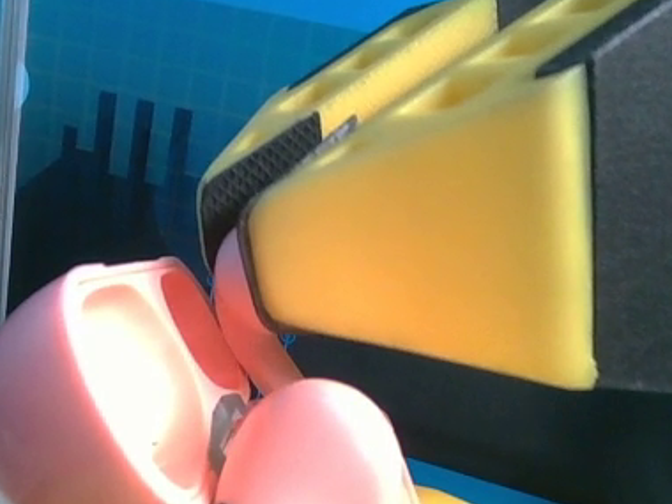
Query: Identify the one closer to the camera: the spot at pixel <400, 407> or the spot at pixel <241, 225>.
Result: the spot at pixel <241, 225>
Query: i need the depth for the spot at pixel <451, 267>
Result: about 3.0 inches
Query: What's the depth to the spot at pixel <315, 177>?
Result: about 3.0 inches
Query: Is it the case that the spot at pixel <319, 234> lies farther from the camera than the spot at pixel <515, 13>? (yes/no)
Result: no
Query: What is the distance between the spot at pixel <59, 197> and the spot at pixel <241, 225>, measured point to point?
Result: about 28.8 inches
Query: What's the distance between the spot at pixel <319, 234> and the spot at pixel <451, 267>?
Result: about 0.6 inches
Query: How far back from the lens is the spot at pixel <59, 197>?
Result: about 29.5 inches
